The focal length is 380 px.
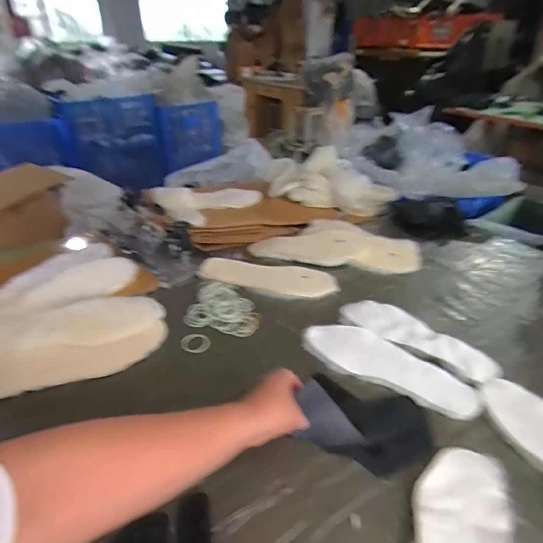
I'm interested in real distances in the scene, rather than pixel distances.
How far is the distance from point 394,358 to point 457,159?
868mm

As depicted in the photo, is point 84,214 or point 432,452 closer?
point 432,452

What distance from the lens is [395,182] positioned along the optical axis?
1260mm

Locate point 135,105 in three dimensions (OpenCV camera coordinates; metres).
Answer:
(-0.836, -1.020, 2.364)

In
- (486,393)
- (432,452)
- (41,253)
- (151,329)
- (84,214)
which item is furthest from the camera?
(84,214)

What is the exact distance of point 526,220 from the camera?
143.6 cm

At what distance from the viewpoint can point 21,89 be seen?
197.1 centimetres

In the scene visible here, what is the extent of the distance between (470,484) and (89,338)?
56.6 centimetres

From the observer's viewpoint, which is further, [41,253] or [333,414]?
[41,253]

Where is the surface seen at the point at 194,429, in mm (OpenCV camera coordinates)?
(-78, 160, 384)

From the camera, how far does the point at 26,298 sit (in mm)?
696

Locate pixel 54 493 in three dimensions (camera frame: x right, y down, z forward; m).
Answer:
(-0.167, 0.171, 0.291)

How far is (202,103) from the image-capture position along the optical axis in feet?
8.466

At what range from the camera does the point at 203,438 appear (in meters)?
0.387

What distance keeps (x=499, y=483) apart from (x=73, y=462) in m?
0.471

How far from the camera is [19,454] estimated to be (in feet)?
0.966

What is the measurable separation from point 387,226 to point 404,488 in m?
0.703

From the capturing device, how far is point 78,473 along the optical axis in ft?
1.007

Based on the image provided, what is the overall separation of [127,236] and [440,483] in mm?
758

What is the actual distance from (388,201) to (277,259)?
0.460 m

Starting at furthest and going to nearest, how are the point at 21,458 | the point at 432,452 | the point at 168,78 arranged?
the point at 168,78, the point at 432,452, the point at 21,458

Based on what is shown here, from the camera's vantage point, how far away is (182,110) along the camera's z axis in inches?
96.38

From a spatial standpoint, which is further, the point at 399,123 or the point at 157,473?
the point at 399,123
